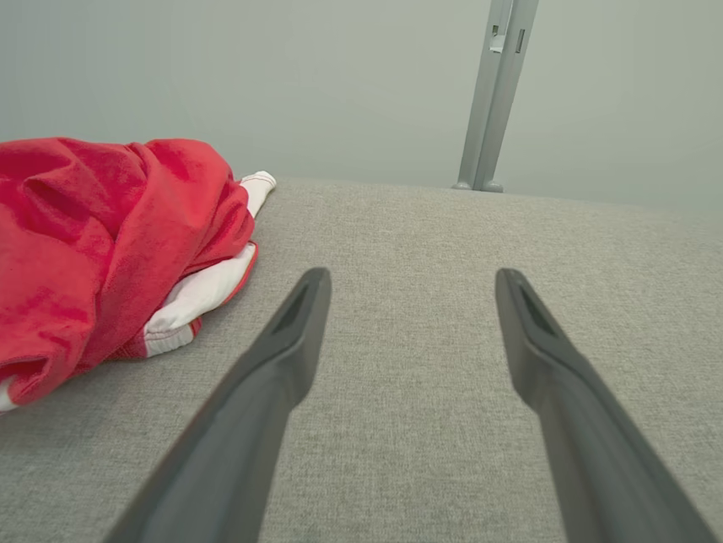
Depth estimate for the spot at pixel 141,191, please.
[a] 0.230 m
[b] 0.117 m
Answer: [a] 0.230 m
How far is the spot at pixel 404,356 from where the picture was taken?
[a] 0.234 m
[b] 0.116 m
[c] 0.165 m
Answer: [a] 0.234 m
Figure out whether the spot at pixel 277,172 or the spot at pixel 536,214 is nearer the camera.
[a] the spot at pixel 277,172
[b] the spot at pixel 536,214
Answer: [b] the spot at pixel 536,214
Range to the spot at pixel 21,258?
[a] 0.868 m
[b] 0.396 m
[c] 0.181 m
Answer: [c] 0.181 m
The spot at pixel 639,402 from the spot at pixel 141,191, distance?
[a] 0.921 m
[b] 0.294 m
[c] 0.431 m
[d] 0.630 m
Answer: [b] 0.294 m
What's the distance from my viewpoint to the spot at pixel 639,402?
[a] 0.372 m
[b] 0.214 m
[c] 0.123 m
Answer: [b] 0.214 m
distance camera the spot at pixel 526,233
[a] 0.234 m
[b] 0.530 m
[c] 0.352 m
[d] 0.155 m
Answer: [c] 0.352 m
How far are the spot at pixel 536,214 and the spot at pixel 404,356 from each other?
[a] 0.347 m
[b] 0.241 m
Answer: [b] 0.241 m
